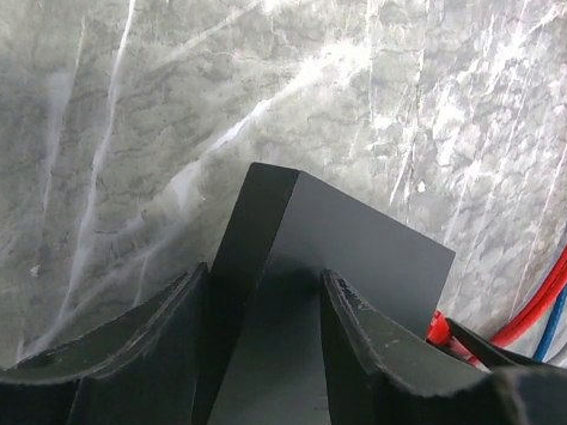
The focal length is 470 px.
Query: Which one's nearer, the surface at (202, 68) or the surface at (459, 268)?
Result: The surface at (202, 68).
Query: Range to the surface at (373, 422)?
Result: Its depth is about 6.1 cm.
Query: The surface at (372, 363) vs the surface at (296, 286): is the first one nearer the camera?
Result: yes
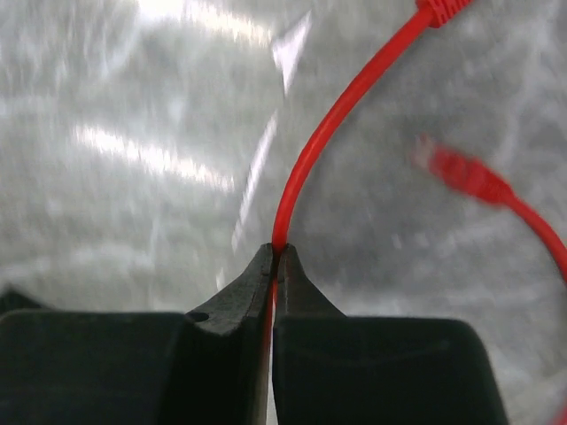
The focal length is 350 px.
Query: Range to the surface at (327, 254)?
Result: Its depth is about 16.0 cm.
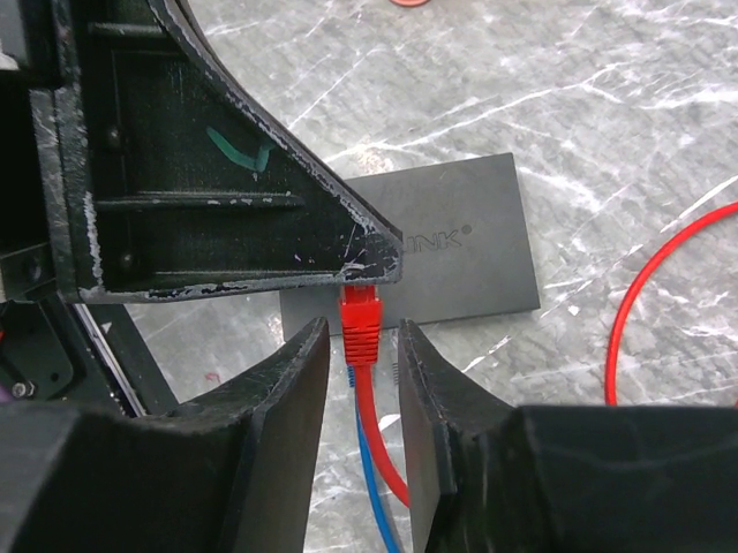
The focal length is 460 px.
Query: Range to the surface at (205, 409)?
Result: Its depth is about 7.6 cm.
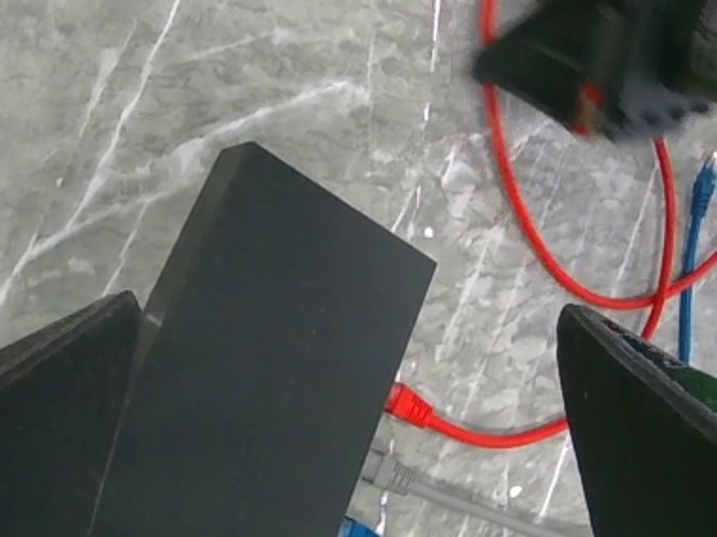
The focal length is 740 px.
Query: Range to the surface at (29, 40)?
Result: Its depth is about 24.3 cm.
